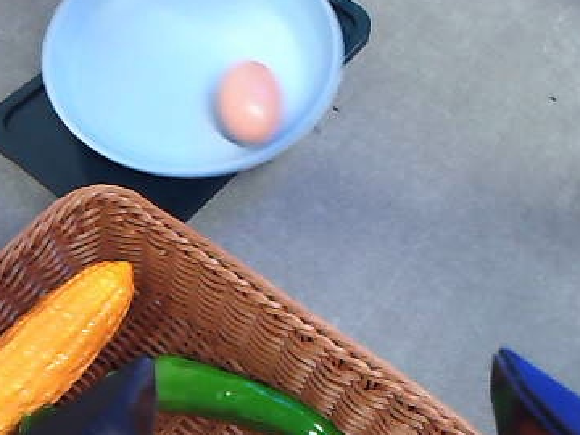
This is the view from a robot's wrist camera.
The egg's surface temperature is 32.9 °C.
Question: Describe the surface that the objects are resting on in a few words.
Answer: A plain, flat grey surface

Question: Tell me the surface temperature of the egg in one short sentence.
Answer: The egg's surface temperature is 32.9 °C.

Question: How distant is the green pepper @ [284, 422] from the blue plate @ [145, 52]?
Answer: ~31.8 cm

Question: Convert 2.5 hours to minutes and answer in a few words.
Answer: 150 minutes

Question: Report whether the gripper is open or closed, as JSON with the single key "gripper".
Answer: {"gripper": "open"}

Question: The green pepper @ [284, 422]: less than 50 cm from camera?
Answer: yes

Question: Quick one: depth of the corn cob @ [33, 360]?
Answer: ~40.6 cm

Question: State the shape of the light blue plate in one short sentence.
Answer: The light blue plate is round.

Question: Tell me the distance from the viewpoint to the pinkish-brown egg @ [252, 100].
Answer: ~51.8 cm

